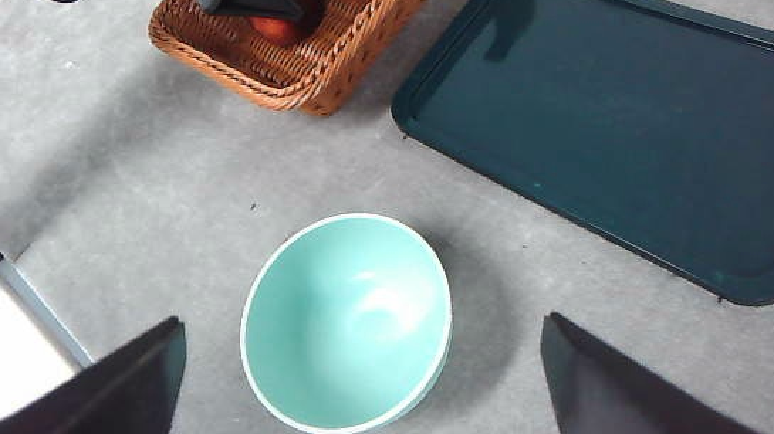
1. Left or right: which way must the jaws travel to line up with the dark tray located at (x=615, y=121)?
Right.
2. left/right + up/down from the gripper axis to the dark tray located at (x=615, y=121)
Right: 15.6 cm, then down: 3.6 cm.
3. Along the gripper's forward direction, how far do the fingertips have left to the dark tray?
About 27.9 cm.
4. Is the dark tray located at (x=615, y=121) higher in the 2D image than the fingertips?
Yes.
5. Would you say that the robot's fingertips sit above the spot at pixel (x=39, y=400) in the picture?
Yes.
